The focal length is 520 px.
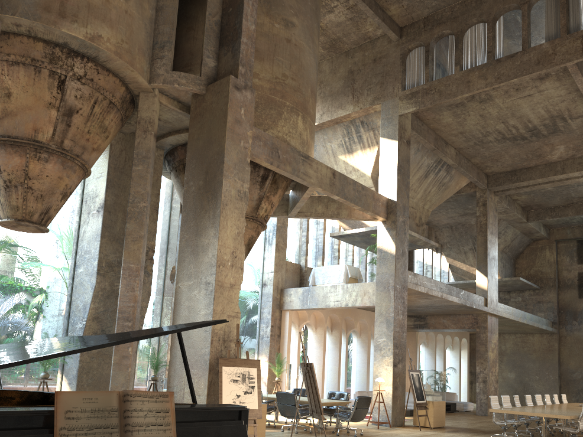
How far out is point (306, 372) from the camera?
946 cm

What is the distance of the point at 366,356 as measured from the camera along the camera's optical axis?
20.2 m

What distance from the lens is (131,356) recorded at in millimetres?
8711

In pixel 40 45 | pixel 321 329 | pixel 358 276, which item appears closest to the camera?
pixel 40 45

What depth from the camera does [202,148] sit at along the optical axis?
9.65 metres

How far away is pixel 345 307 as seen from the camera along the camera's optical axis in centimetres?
1552

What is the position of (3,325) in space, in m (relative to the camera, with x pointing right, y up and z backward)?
(-21.39, -7.95, -38.06)

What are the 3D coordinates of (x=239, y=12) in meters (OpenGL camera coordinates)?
(-0.95, 3.74, -10.16)

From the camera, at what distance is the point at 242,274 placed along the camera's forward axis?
9.03m

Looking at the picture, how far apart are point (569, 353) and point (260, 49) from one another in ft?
74.0

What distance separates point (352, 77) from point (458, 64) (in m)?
3.55

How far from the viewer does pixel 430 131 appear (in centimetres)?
1745

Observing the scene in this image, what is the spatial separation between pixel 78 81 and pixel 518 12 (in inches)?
605

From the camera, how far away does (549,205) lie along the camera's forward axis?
24.0m

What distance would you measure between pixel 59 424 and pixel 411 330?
21922mm

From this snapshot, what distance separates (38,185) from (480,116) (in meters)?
12.8

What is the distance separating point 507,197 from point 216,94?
17.0 meters

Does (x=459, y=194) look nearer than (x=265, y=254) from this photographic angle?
No

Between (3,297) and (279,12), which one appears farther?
(3,297)

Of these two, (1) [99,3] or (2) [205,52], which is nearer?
(1) [99,3]

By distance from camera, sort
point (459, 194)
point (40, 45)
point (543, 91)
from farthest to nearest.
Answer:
point (459, 194) > point (543, 91) > point (40, 45)

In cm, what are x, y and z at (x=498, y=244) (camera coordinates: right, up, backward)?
(1040, -130, -2608)

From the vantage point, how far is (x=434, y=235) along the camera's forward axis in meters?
27.0
